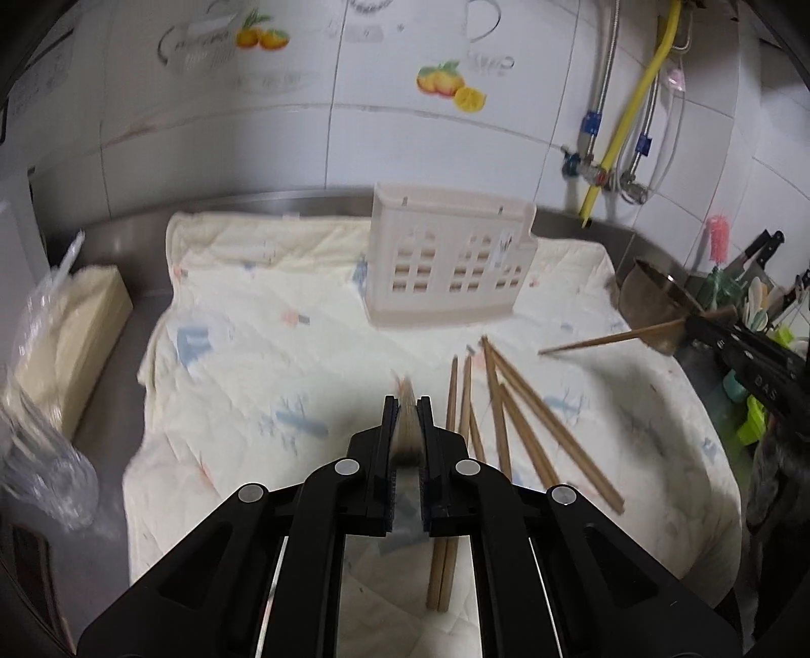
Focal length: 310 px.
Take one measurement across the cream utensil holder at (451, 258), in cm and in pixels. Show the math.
Real size ≈ 15.6 cm
Edge pixels: (446, 324), (457, 190)
Size in the image = √((457 − 446)² + (324 − 190)²) = 134 px
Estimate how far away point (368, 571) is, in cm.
15.8
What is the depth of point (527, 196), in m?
0.451
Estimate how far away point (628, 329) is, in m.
0.426
